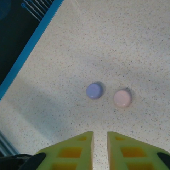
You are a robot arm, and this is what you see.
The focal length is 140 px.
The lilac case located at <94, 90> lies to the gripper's left.
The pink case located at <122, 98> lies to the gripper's right.
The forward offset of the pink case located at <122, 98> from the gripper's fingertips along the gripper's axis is 25 cm.
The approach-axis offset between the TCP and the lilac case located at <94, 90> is 29 cm.
